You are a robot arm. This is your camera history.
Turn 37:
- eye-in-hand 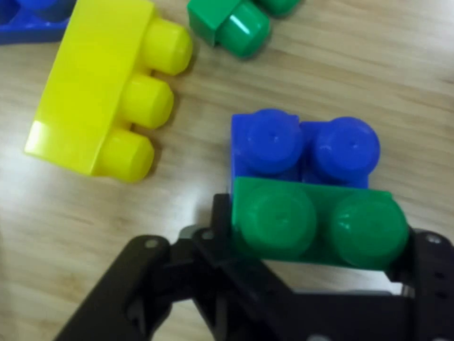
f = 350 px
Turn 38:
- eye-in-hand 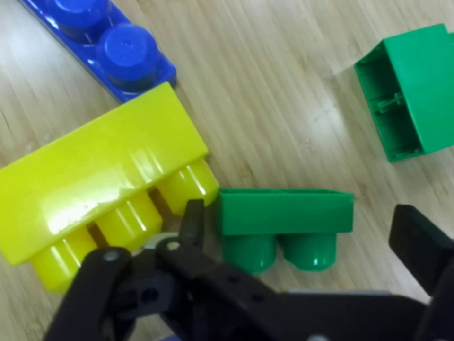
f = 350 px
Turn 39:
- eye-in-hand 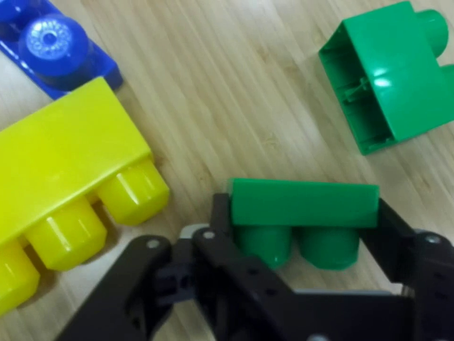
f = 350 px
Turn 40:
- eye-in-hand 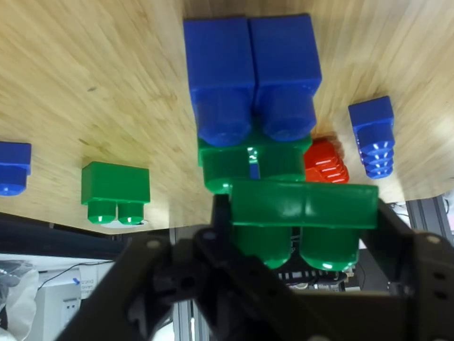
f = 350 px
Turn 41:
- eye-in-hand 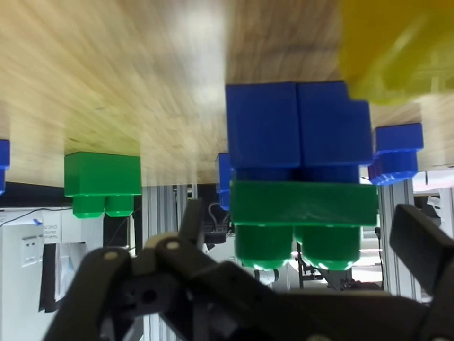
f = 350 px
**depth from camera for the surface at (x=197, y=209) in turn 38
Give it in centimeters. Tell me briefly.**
Maybe 14.4 cm.

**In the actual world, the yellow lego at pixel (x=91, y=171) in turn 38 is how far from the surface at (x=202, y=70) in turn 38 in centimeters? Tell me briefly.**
Around 8.4 cm, point to point.

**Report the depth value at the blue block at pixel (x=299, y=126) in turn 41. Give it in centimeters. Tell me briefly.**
14.5 cm.

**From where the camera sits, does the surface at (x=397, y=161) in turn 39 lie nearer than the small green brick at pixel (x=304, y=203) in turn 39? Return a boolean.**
False

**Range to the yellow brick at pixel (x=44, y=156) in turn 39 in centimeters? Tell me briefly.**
It's 13.7 cm away.

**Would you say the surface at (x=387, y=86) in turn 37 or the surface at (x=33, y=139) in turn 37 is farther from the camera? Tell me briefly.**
I think the surface at (x=387, y=86) in turn 37.

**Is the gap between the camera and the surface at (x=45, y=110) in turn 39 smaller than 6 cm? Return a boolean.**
False

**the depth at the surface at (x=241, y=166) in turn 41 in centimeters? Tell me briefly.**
14.5 cm, roughly.

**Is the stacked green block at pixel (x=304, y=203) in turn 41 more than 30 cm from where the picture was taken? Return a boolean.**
False

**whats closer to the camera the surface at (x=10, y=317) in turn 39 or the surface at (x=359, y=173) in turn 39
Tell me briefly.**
The surface at (x=10, y=317) in turn 39 sits closer.

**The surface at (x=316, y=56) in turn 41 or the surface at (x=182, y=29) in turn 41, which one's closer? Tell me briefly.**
The surface at (x=182, y=29) in turn 41 is nearer.

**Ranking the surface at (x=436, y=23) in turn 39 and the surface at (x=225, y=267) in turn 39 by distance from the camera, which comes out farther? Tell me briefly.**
The surface at (x=436, y=23) in turn 39 sits farther back.

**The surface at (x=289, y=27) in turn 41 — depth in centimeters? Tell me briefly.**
It's roughly 10.0 cm from the lens.

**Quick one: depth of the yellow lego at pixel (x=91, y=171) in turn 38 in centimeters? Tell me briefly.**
Looks like 15.1 cm.

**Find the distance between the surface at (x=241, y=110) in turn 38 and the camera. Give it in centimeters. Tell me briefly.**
It's 19.5 cm away.

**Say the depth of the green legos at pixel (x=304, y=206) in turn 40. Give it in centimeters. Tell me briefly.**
14.0 cm, roughly.

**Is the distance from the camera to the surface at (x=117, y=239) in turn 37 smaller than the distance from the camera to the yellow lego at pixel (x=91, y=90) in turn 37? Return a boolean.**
False

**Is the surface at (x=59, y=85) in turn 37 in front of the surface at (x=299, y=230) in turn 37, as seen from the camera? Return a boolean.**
False

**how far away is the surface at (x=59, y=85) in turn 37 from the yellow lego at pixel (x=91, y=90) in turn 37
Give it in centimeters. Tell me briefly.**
roughly 1.6 cm

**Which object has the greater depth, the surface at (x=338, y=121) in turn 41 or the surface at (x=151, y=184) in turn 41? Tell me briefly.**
The surface at (x=151, y=184) in turn 41 is deeper.

